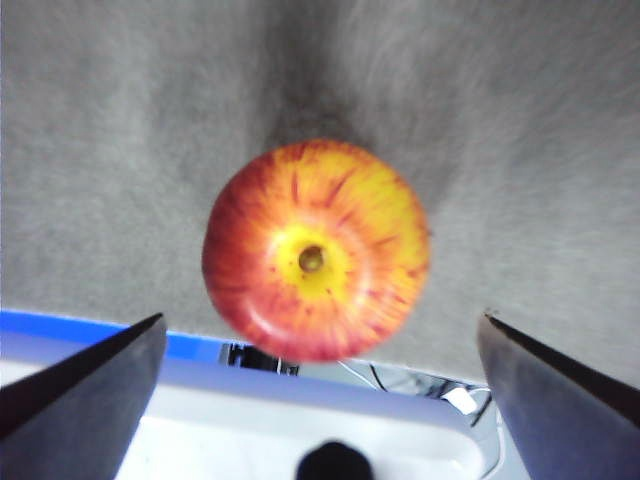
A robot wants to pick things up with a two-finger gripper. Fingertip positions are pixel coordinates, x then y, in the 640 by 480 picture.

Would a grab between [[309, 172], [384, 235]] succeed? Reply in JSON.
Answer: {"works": false, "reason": "too_narrow"}

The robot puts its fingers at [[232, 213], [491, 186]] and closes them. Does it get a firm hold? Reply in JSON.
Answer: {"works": false, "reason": "finger_hits_object"}

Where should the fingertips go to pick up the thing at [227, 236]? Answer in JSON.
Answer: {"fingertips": [[187, 227], [446, 240]]}

